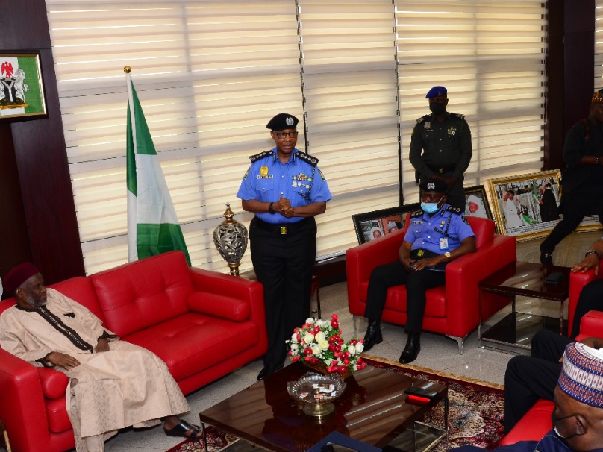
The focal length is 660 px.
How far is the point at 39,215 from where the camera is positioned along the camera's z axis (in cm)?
550

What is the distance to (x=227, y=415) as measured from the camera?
3.75m

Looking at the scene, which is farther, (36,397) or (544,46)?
(544,46)

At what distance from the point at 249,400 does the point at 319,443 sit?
696 millimetres

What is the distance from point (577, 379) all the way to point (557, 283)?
303 cm

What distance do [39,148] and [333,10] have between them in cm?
333

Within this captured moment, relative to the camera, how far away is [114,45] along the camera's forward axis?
19.1 ft

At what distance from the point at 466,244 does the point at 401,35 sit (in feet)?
10.5

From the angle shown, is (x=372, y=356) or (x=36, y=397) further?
(x=372, y=356)

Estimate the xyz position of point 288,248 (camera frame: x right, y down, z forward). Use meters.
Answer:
(-0.10, 0.17, 5.13)

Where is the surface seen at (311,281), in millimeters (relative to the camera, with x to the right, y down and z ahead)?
(82, 453, 5395)

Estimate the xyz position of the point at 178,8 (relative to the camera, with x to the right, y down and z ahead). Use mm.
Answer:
(-1123, -1991, 6067)

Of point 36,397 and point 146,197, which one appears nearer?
point 36,397

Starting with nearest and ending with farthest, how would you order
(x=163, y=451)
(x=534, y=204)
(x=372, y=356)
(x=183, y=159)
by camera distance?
1. (x=163, y=451)
2. (x=372, y=356)
3. (x=183, y=159)
4. (x=534, y=204)

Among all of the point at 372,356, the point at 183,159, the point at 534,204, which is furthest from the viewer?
the point at 534,204

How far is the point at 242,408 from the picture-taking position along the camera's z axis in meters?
3.82

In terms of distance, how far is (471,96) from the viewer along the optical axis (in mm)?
8298

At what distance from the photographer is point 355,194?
744 cm

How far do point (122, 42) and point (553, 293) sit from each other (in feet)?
13.6

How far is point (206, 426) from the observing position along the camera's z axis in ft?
13.7

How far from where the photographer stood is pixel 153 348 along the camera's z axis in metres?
4.53

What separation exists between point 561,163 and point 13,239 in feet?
22.9

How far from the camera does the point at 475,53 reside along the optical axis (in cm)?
826
